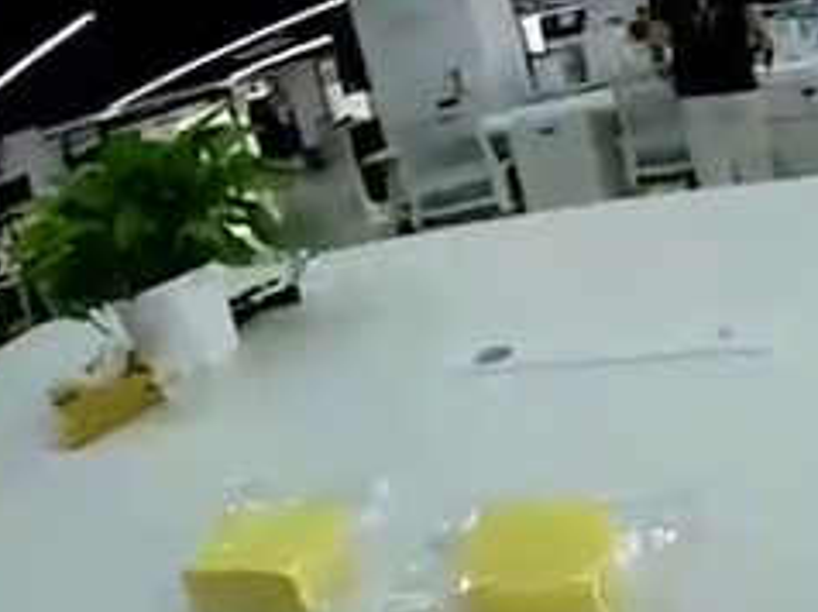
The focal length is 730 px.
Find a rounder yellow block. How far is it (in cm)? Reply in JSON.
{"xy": [541, 572], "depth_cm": 32.4}
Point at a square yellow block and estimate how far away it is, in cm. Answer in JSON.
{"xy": [273, 569], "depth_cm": 37.6}
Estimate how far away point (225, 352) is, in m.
0.918
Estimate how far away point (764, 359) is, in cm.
52.5
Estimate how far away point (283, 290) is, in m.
1.080
